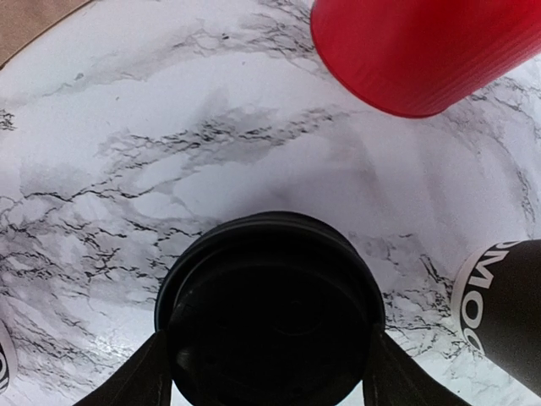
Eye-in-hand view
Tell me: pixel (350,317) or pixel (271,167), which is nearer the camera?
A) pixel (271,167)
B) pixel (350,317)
B)
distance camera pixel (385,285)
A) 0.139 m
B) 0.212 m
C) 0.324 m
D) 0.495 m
A)
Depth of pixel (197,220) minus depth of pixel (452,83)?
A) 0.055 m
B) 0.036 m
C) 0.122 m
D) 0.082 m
B)
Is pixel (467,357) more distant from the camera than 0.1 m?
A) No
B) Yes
B)
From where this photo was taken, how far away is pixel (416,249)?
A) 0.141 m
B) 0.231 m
A)
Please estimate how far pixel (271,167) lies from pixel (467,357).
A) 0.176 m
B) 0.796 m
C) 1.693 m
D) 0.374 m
A)
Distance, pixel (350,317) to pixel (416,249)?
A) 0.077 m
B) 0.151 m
A)
